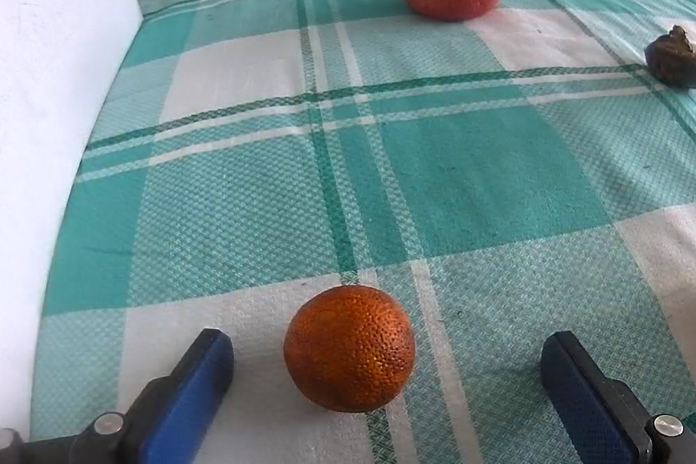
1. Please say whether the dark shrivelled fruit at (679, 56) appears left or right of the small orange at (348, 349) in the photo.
Right.
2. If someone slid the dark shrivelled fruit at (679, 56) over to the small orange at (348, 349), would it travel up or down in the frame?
Down.
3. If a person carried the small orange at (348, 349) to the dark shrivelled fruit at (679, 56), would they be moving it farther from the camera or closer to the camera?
Farther.
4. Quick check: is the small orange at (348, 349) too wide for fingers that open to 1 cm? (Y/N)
Y.
